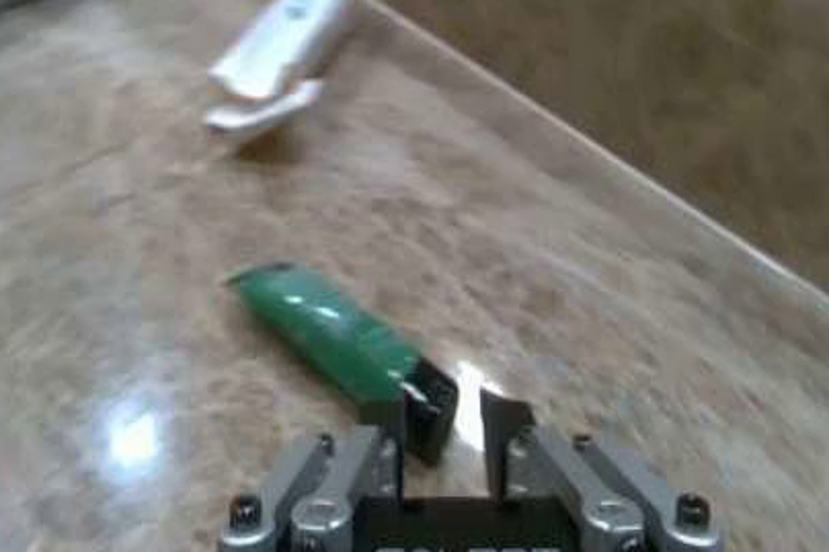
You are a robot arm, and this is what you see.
the green tube estimated length: 9 centimeters.
estimated depth of the green tube: 25 centimeters.
